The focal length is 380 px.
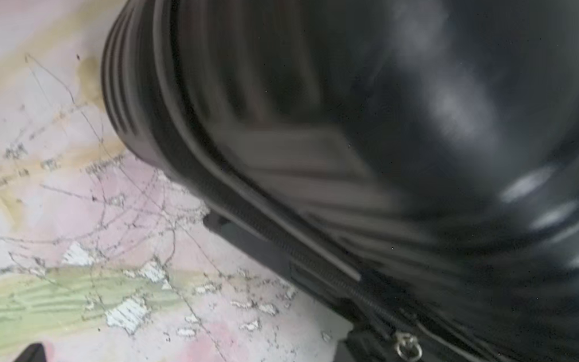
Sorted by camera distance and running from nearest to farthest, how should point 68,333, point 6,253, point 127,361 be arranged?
point 6,253 → point 68,333 → point 127,361

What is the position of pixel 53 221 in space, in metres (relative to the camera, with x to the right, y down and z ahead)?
(-0.145, 0.024, 0.214)

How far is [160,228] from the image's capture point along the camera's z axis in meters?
0.258

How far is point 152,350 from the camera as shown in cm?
26.2

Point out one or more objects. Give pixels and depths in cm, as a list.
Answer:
- mat (5,227): 19.8 cm

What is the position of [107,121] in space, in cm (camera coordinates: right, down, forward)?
(-11.8, -3.6, 22.9)

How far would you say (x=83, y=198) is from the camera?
0.224 m

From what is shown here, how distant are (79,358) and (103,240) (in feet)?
0.236

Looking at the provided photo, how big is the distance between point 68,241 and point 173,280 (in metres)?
0.078

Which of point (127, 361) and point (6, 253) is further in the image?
point (127, 361)

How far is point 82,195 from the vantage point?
224mm

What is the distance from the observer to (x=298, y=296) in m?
0.336

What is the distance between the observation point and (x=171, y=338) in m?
0.270

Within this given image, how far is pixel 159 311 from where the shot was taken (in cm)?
26.3

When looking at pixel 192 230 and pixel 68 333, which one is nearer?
pixel 68 333

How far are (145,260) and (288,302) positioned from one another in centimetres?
12.8

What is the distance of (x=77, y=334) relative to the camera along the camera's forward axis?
0.753ft
